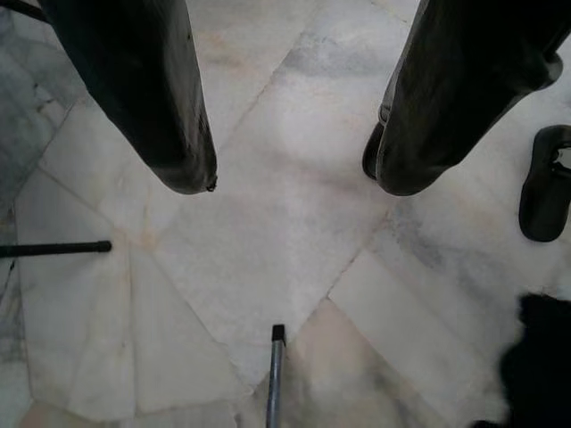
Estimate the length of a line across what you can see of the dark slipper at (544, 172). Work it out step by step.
Actual size: about 18.4 cm
Edges: (544, 127), (544, 242)
Apparent size = 242 - 127 = 115 px
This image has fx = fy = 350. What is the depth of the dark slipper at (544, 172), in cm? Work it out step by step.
Depth = focal length * actual size / apparent size = 350 * 18.4 / 115 = 56.0 cm
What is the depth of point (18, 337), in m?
0.73
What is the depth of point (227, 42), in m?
0.65
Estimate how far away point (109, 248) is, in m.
0.70
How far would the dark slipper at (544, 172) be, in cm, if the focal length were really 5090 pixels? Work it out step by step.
Depth = focal length * actual size / apparent size = 5090 * 18.4 / 115 = 814.4 cm
